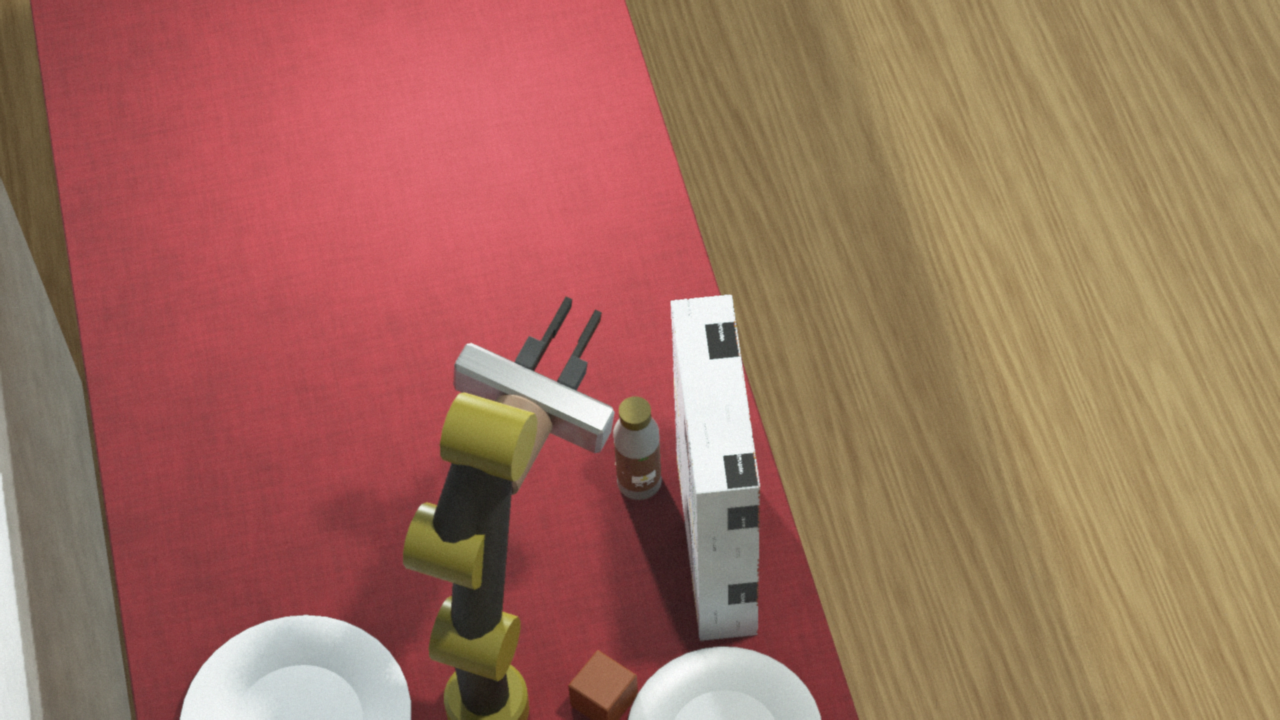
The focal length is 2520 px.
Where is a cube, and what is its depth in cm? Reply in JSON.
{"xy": [603, 689], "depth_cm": 228.0}
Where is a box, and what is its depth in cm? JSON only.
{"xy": [716, 467], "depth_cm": 214.3}
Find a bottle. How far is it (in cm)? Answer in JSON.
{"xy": [637, 450], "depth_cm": 236.6}
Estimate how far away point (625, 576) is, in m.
2.40
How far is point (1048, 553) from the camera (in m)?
3.30
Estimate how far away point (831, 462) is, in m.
3.39
